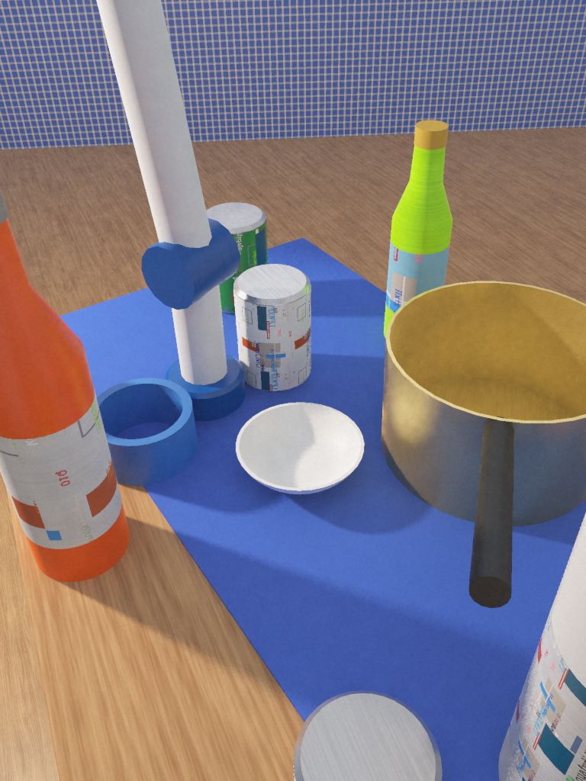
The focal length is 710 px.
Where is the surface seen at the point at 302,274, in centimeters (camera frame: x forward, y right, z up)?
(68.9, 0.9, 11.2)

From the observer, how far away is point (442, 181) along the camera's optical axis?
2.240 ft

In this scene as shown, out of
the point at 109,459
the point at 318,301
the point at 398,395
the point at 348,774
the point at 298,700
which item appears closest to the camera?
the point at 348,774

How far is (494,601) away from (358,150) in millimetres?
3328

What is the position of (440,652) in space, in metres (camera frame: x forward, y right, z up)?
(0.497, 0.103, -0.182)

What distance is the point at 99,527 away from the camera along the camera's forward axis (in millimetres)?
531

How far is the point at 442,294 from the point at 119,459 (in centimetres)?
32.6

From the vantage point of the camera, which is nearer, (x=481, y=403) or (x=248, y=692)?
(x=248, y=692)

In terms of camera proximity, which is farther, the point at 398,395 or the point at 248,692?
the point at 398,395

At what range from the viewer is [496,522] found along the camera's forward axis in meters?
0.411

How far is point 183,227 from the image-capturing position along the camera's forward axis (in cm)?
58.1

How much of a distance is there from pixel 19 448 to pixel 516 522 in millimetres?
385

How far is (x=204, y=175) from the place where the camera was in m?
3.239

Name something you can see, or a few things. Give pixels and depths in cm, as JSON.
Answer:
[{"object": "bottle", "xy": [420, 223], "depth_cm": 68.9}]

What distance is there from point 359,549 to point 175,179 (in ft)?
1.069

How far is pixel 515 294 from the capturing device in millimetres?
664

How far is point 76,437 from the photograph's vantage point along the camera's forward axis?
18.72 inches

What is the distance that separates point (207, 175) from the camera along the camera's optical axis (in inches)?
127.76
